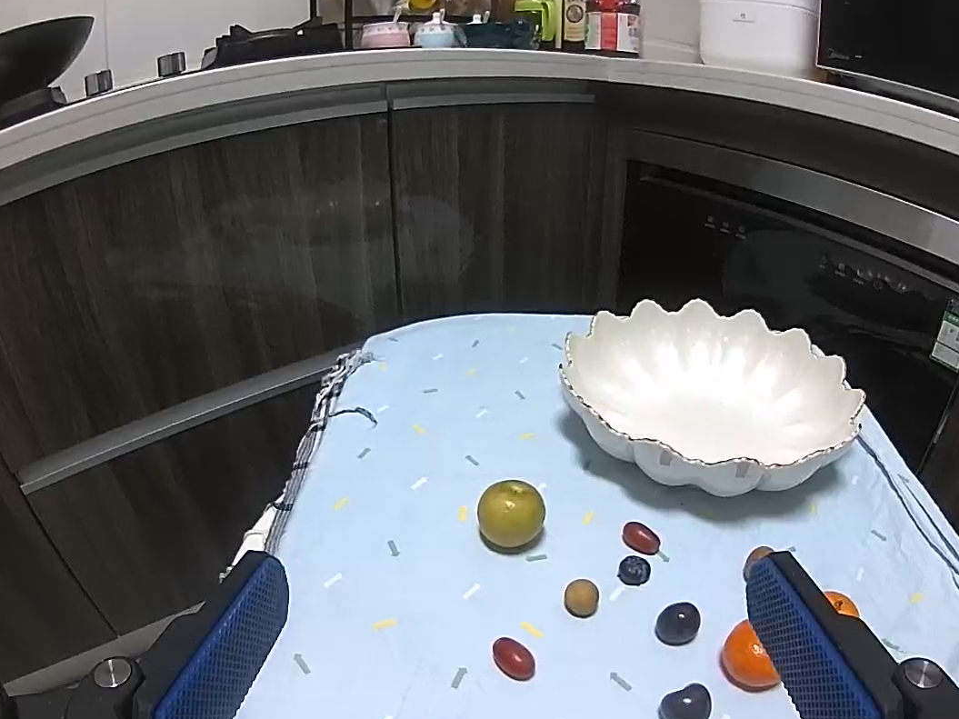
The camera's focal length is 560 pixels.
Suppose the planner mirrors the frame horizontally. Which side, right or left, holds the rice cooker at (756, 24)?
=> Left.
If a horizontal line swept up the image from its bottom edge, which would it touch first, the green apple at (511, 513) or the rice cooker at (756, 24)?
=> The green apple.
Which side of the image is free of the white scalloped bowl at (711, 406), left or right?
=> Left.
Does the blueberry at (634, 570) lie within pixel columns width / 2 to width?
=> Yes.
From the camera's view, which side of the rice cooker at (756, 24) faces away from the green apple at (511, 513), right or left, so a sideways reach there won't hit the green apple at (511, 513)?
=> Right.
